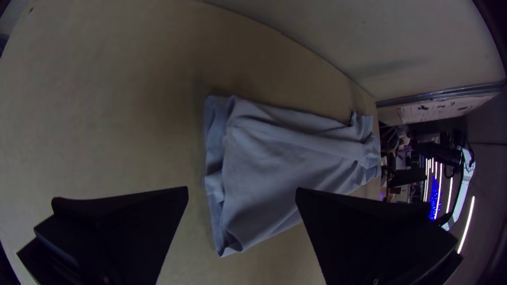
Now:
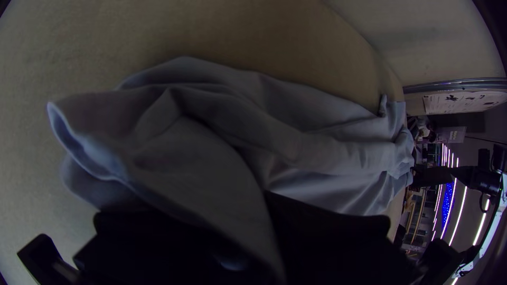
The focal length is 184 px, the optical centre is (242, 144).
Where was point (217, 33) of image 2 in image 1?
[272, 86]
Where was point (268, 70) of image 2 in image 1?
[292, 104]
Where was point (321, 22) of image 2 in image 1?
[314, 70]
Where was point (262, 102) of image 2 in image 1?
[292, 119]
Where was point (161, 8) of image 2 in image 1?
[250, 70]
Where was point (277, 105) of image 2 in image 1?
[296, 121]
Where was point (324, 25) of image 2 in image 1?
[316, 72]
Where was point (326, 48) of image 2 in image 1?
[316, 87]
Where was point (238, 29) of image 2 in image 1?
[280, 83]
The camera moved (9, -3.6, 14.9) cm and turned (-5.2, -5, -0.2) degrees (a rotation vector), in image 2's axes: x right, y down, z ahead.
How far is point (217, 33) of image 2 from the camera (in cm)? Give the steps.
Match in image 1: (272, 86)
Lens distortion: too large to triangulate
Depth ≈ 11.3 cm
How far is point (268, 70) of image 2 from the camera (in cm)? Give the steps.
Match in image 1: (292, 104)
Lens distortion: too large to triangulate
Depth ≈ 13.5 cm
